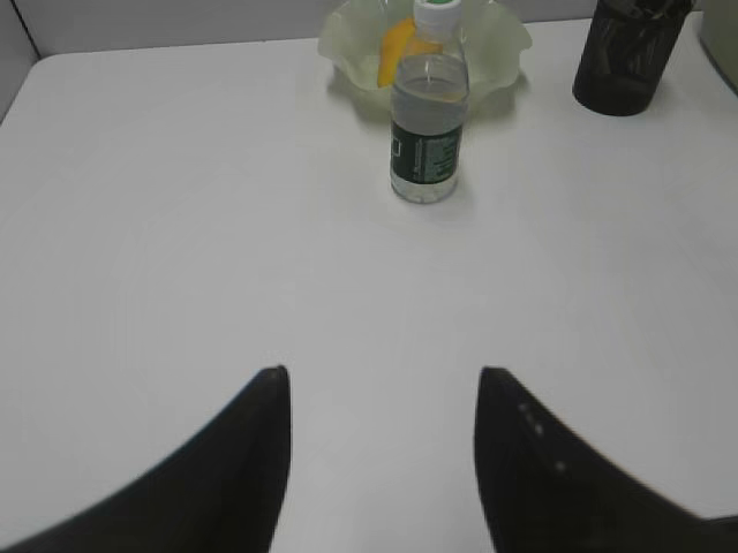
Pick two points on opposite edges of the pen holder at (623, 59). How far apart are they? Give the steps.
Real size ≈ 7.4 cm
Edge pixels: (587, 39), (665, 63)
Size in pixels = √((665 − 587)² + (63 − 39)²) = 82 px
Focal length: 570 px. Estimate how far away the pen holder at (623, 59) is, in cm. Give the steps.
Distance = focal length × real size ÷ size in pixels = 570 × 7.4 ÷ 82 = 51.4 cm
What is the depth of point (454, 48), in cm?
41.1
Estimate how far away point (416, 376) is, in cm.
38.3
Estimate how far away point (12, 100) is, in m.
0.596
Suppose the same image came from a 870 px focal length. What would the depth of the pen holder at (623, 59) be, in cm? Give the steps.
Distance = focal length × real size ÷ size in pixels = 870 × 7.4 ÷ 82 = 78.5 cm
